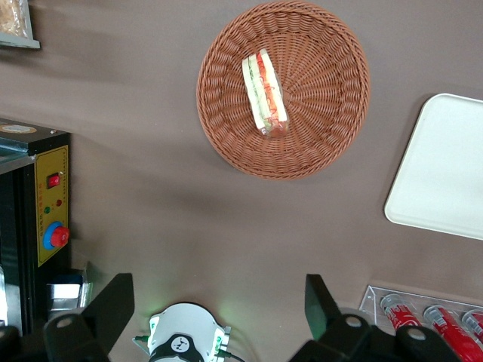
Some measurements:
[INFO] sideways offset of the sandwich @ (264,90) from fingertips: right: 0.047 m
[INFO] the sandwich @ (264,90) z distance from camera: 0.461 m
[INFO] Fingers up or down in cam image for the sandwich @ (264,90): up
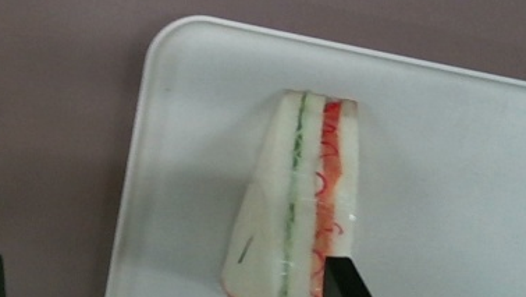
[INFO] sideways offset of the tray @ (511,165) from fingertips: right: 0.211 m
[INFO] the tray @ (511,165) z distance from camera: 0.351 m
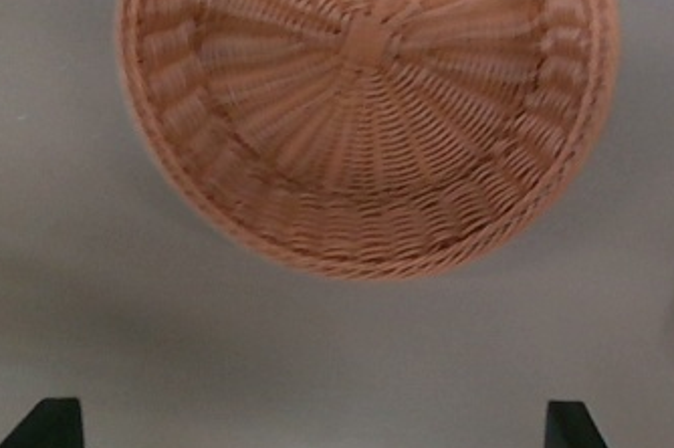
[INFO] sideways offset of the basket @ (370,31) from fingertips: right: 0.009 m
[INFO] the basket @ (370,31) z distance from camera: 0.495 m
